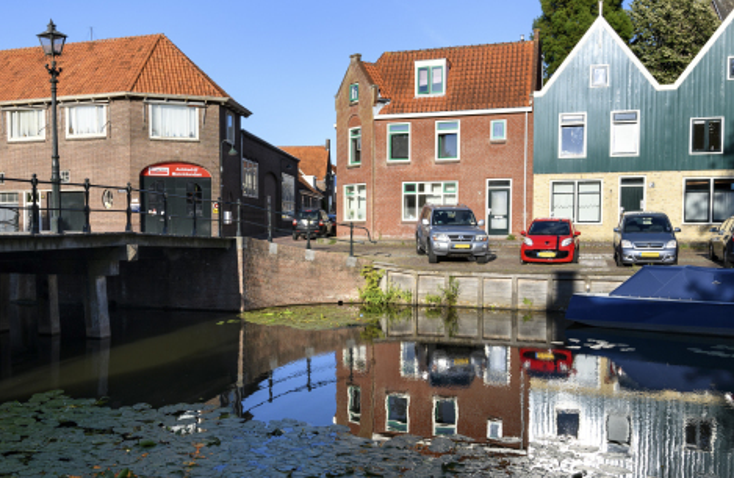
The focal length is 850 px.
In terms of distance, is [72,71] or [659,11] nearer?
[72,71]

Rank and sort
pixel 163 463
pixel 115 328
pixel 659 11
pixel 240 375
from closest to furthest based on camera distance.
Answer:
pixel 163 463, pixel 240 375, pixel 115 328, pixel 659 11

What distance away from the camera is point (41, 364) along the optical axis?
19976 millimetres

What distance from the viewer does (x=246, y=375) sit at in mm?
18272

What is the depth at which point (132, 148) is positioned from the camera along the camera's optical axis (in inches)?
1450

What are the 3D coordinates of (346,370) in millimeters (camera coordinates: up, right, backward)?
(-2885, -481, -18576)

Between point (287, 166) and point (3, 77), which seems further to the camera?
point (287, 166)

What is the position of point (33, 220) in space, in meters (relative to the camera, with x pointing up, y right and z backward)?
(0.44, -7.81, -19.43)

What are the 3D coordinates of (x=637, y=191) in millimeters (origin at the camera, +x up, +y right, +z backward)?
(1995, 11749, -38859)

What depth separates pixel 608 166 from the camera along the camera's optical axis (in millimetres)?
39222

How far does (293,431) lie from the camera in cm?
1258

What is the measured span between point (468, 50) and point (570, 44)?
9449 millimetres

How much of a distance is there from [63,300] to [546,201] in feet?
71.9

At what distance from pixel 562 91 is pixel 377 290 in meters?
16.5

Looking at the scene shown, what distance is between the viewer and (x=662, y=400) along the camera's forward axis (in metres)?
15.8

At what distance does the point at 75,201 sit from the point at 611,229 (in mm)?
23769

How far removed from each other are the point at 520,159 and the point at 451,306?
1506 centimetres

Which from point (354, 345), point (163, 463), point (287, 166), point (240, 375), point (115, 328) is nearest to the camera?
point (163, 463)

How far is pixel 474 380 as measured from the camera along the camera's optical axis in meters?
17.5

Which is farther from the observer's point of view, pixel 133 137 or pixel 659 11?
pixel 659 11

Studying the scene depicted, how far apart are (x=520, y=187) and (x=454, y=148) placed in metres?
3.61

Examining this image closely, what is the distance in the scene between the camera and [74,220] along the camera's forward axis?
115 feet

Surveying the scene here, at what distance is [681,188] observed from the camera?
3835cm
